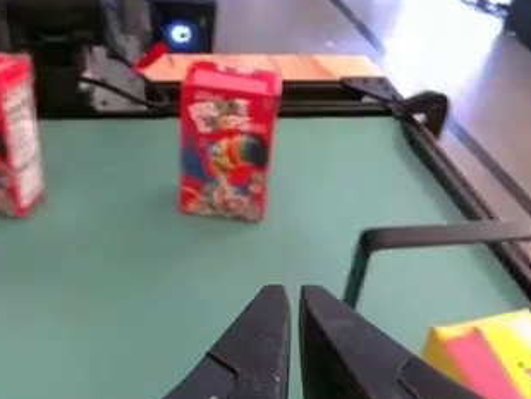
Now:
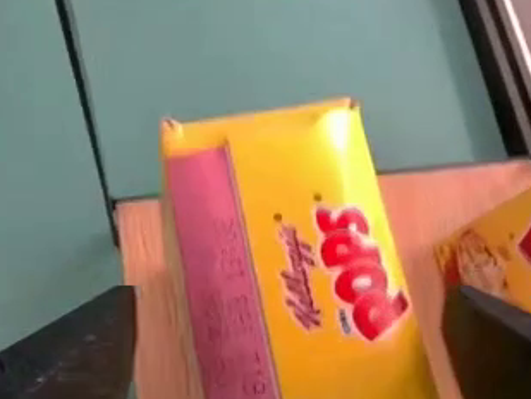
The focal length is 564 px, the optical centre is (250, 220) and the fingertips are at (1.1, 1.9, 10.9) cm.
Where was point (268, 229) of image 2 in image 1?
[518, 371]
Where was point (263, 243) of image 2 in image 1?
[519, 378]
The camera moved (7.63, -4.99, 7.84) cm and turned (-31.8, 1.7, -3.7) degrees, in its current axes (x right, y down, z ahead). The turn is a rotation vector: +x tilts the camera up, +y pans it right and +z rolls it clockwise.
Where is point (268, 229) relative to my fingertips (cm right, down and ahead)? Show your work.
Same point in image 1: (518, 371)
Lens distortion: small
Corrected for the turn = (518, 371) rotated by (31.8, -1.7, 3.7) degrees = (498, 67)
Parallax in x = 498 - 268 = 230 px
Pixels from centre = 498 - 250 = 248 px
Depth = (focal length * move right - pixels from centre * move ahead) / parallax = (564 * 7.63 - 248 * 7.84) / 230 = (4303.32 - 1944.32) / 230 = 2359 / 230 = 10.3 cm
Right of the camera = (x - centre x) * depth / focal length = (268 - 250) * 10.3 / 564 = 0.3 cm
Down from the camera = (y - centre y) * depth / focal length = (229 - 220) * 10.3 / 564 = 0.2 cm
From the fingertips = (right, down, depth) - fingertips = (0.3, 0.2, 10.3) - (1.1, 1.9, 10.9) = (-0.8, -1.7, -0.6) cm
Between the fingers? maybe
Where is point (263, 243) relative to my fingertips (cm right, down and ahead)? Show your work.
Same point in image 1: (519, 378)
Lens distortion: small
Corrected for the turn = (519, 378) rotated by (31.8, -1.7, 3.7) degrees = (497, 74)
Parallax in x = 497 - 263 = 234 px
Pixels from centre = 497 - 250 = 247 px
Depth = (focal length * move right - pixels from centre * move ahead) / parallax = (564 * 7.63 - 247 * 7.84) / 234 = (4303.32 - 1936.48) / 234 = 2366.84 / 234 = 10.1 cm
Right of the camera = (x - centre x) * depth / focal length = (263 - 250) * 10.1 / 564 = 0.2 cm
Down from the camera = (y - centre y) * depth / focal length = (243 - 220) * 10.1 / 564 = 0.4 cm
From the fingertips = (right, down, depth) - fingertips = (0.2, 0.4, 10.1) - (1.1, 1.9, 10.9) = (-0.9, -1.5, -0.8) cm
Between the fingers? maybe
